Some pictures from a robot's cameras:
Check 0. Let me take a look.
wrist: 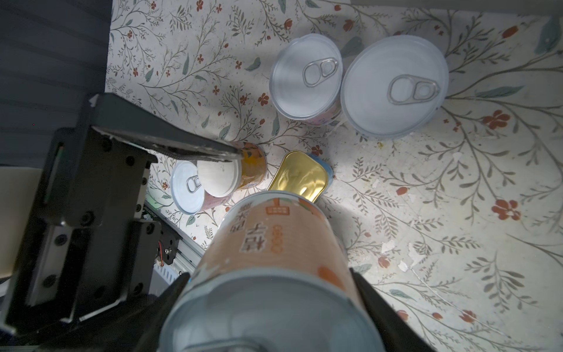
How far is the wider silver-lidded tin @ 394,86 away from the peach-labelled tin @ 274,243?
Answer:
16.0 cm.
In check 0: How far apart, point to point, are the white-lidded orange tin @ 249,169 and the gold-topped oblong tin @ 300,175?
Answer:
6.7 cm.
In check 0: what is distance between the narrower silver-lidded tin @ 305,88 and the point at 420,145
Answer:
13.1 cm.
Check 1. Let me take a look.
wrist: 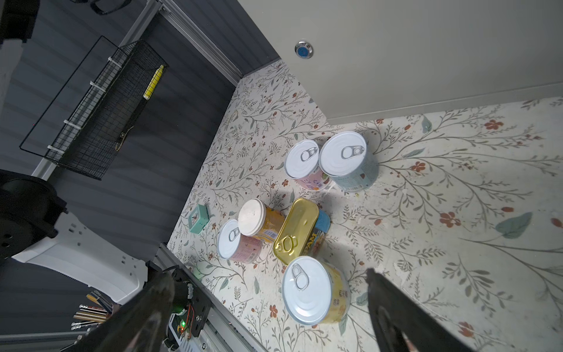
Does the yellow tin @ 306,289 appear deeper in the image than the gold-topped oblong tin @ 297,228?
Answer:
No.
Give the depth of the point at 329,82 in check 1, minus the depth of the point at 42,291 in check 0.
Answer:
22.0 cm.
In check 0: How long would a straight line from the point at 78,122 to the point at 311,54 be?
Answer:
18.3 cm.
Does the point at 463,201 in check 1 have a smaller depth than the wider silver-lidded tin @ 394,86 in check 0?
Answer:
No.
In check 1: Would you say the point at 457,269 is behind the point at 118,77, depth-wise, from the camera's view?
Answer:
No.
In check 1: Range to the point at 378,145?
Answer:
33.6 cm.
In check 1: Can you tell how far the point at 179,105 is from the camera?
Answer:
76.4 cm.
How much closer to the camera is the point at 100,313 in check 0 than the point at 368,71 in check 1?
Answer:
15.5 cm.
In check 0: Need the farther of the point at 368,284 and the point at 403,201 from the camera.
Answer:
The point at 403,201.
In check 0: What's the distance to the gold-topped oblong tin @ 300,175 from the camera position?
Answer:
21.6 cm.
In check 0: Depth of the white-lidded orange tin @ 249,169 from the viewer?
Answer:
24.7 cm.
